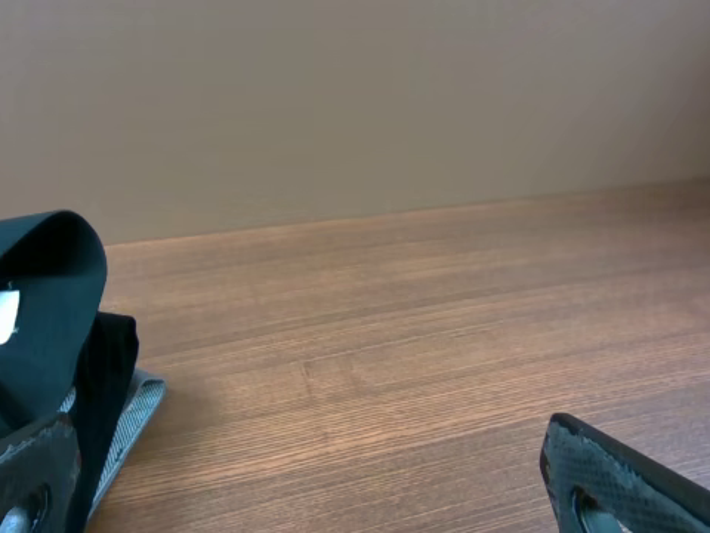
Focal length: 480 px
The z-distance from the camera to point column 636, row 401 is 36 cm.
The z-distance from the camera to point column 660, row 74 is 69 cm.
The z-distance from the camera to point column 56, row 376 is 22 cm.
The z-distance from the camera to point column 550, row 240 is 60 cm.
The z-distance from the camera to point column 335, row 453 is 31 cm.
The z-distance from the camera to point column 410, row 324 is 44 cm.
